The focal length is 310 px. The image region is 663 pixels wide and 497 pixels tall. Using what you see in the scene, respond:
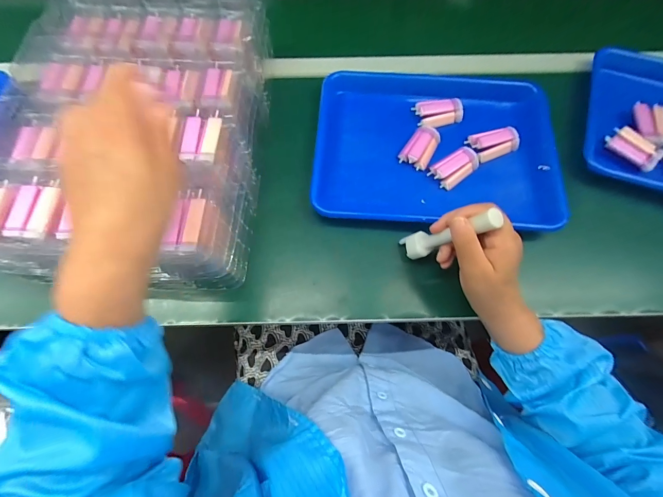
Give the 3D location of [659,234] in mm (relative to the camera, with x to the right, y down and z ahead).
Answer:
(524, -22, 499)

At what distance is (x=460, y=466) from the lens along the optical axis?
27.2 cm

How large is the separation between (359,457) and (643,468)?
0.826 ft

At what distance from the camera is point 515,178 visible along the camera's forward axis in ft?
1.482

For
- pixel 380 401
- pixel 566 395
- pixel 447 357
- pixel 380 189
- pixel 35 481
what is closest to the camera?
pixel 35 481

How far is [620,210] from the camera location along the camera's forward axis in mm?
514

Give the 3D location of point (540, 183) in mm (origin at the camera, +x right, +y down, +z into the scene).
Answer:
(290, -90, 433)

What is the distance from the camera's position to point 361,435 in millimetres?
294

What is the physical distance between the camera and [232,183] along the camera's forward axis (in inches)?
14.24

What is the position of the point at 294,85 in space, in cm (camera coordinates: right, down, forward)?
(-6.0, -26.6, 50.8)

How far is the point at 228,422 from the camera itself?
1.544ft

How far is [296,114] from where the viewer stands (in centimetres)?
49.2

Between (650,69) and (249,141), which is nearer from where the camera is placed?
(249,141)

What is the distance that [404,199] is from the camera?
17.08 inches

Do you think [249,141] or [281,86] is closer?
[249,141]

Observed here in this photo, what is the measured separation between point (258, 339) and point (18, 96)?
1.467ft

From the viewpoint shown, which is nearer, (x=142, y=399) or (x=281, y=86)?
(x=142, y=399)

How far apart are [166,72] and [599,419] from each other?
2.112 ft

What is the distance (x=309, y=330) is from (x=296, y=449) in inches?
10.54

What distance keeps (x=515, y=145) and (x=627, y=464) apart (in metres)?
0.387

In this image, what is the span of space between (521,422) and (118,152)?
0.488 meters

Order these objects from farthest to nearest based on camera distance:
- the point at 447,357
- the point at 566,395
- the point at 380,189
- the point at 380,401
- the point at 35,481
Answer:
the point at 447,357 > the point at 380,189 > the point at 380,401 > the point at 566,395 > the point at 35,481

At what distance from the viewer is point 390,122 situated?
0.483 meters
